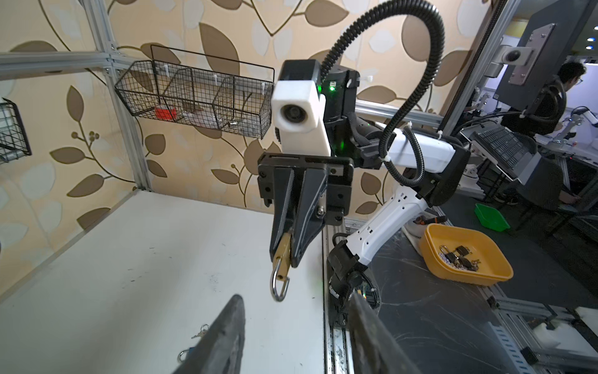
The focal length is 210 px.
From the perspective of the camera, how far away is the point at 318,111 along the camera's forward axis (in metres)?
0.162

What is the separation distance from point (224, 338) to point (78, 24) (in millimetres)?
846

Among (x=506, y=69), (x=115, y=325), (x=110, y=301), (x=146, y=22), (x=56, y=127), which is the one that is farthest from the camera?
(x=506, y=69)

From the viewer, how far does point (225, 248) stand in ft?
2.103

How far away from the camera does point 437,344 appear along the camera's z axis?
0.507 m

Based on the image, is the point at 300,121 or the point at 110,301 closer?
the point at 300,121

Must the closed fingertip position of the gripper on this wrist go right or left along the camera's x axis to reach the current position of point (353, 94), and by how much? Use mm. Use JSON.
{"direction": "right", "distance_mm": 71}

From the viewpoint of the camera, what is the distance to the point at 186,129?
73.4 centimetres

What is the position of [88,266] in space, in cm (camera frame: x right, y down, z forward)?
(-53.9, 18.9, 53.4)

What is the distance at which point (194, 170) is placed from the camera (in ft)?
2.673

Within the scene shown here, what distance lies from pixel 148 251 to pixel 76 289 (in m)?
0.150

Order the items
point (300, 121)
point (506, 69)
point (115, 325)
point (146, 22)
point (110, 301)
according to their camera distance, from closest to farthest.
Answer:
point (300, 121) < point (115, 325) < point (110, 301) < point (146, 22) < point (506, 69)

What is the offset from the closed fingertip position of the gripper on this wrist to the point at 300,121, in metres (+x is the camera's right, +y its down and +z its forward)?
(0.002, -0.100, 0.071)

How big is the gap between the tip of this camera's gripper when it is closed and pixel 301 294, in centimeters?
51.5

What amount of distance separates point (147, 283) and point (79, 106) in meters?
0.490

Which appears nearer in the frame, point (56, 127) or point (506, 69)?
point (56, 127)

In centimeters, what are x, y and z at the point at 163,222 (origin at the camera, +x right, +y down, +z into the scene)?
(-44.3, 10.9, 68.3)

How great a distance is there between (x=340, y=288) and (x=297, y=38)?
63.4 cm

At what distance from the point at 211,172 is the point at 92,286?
1.469 feet

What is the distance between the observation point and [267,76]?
2.006 feet

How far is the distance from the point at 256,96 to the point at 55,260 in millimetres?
664

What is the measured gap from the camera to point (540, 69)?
0.460 metres

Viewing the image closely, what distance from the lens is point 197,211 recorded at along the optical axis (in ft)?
2.454

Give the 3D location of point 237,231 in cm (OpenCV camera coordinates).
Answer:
(-20.7, 13.9, 70.2)

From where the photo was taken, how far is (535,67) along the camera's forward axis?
47.9cm

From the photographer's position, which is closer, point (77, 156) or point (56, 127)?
point (56, 127)

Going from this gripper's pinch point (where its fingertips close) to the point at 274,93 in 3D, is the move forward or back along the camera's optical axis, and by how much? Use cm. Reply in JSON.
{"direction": "forward", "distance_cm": 5.8}
